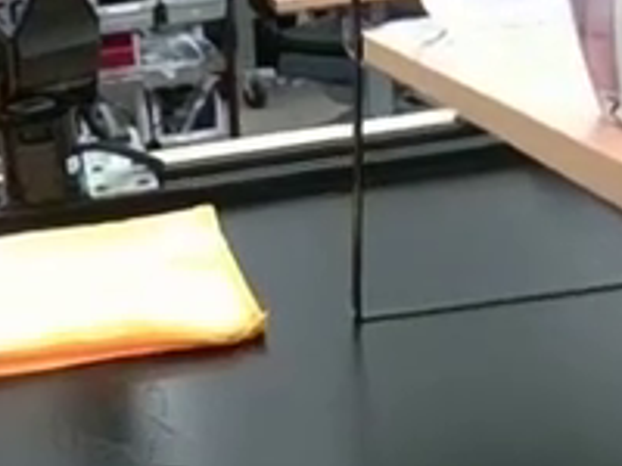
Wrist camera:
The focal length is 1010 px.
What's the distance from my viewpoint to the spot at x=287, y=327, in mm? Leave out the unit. 535
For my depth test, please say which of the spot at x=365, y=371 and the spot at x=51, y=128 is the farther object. spot at x=51, y=128
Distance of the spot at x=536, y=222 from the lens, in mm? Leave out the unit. 661
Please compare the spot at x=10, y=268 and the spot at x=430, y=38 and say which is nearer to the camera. spot at x=430, y=38
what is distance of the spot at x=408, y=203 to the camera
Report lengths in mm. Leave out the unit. 706
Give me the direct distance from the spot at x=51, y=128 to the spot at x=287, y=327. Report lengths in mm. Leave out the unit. 261
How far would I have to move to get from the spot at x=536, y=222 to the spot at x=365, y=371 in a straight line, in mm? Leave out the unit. 215
